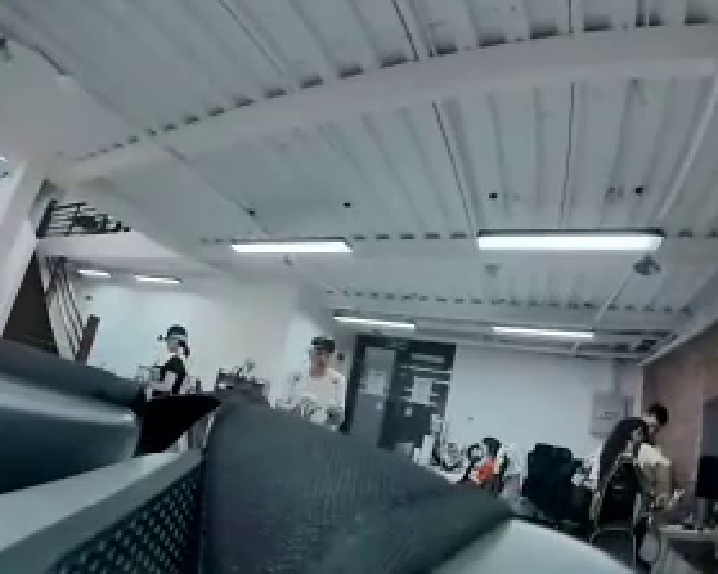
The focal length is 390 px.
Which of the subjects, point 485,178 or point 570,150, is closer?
point 570,150

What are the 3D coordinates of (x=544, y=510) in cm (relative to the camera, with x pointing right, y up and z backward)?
(281.5, -312.5, -539.3)

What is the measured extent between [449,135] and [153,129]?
2239mm

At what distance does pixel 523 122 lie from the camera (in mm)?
2281

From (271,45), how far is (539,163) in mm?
1880

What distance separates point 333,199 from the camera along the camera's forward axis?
3.46 metres

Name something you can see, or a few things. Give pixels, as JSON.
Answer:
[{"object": "mesh shoulder strap", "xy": [258, 567]}]

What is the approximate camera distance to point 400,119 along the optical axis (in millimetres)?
2382

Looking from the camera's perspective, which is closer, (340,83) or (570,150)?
(340,83)

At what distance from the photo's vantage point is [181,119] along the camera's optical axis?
2.53 meters

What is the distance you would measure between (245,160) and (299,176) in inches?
18.39

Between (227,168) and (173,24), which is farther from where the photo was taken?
(227,168)

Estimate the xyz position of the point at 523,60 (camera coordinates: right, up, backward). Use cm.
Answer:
(81.6, 99.8, -169.4)

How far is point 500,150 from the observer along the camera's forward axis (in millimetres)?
2567

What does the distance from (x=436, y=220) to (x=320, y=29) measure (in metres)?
2.13

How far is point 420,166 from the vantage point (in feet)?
9.32

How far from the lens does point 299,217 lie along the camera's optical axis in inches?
153.73

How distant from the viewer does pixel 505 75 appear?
171.8 centimetres
